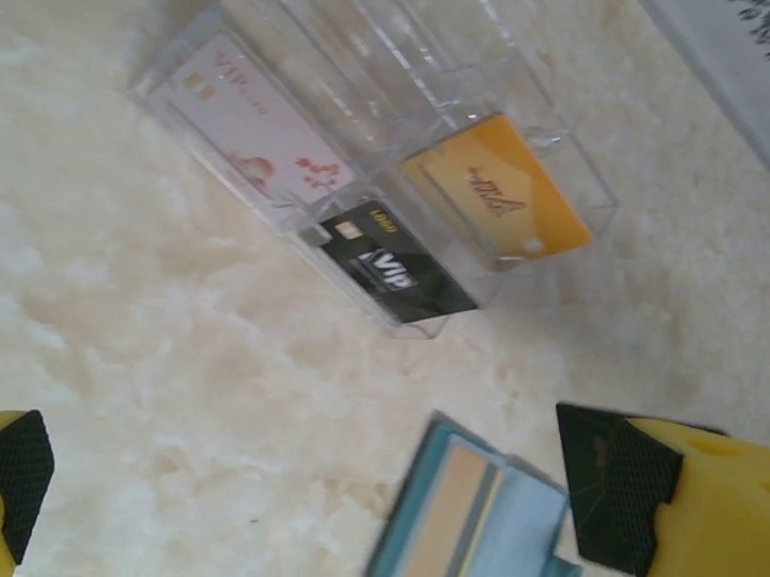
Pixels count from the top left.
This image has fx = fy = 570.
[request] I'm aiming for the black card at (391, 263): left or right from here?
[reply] Right
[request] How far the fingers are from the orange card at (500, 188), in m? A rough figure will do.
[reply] About 0.20 meters
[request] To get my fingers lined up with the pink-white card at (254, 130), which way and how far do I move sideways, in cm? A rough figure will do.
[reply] 3 centimeters to the left
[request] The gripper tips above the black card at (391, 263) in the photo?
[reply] No
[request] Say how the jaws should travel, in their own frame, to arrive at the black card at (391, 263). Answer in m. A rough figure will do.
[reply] 0.03 meters to the right, 0.07 meters down and 0.19 meters forward
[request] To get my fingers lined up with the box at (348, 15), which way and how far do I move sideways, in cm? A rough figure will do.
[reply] 1 centimeter to the right
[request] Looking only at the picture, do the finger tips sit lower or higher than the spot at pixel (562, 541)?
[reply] Higher
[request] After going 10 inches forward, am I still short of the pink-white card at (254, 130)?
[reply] No
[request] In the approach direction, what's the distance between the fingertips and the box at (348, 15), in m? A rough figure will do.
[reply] About 0.27 meters
